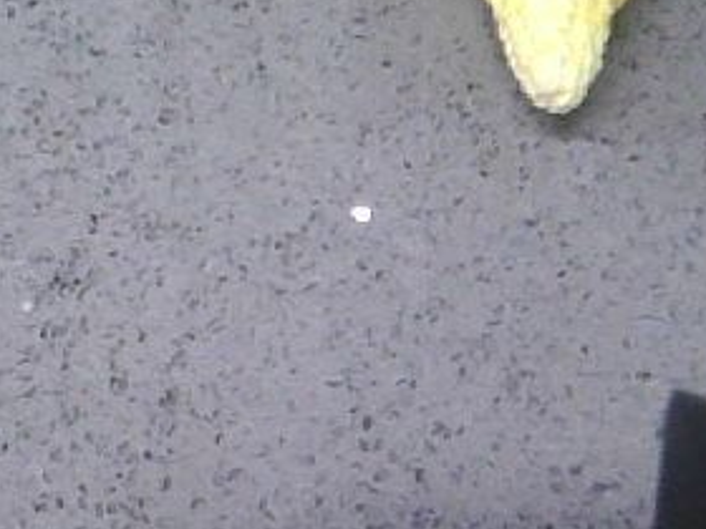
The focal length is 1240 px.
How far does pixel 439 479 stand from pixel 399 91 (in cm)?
9.4

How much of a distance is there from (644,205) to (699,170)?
1.7cm

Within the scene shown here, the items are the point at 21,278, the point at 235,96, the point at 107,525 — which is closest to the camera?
the point at 107,525

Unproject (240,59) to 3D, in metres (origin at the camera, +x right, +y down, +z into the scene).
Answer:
(-0.027, -0.050, 0.298)

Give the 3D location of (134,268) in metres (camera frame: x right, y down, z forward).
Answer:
(-0.048, 0.001, 0.273)

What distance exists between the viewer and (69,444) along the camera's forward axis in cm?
25.5

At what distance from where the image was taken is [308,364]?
266mm

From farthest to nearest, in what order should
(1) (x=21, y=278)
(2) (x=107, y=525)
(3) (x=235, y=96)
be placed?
(3) (x=235, y=96), (1) (x=21, y=278), (2) (x=107, y=525)

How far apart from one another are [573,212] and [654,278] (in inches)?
0.89

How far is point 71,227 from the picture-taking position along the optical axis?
27.6cm

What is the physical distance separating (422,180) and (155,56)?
0.072 meters

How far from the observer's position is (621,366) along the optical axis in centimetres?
27.1

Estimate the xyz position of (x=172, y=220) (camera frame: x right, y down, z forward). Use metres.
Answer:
(-0.041, -0.010, 0.279)

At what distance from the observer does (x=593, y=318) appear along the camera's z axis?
0.275 meters

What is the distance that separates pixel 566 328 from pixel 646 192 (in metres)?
0.040

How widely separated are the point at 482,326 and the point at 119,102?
10.0 cm

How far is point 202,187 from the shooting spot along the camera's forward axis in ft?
0.927

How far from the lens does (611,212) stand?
0.940ft

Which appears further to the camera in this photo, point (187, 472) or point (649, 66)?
point (649, 66)

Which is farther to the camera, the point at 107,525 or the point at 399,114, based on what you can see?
the point at 399,114

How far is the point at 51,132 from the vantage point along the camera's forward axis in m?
0.286

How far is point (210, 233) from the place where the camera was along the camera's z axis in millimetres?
278
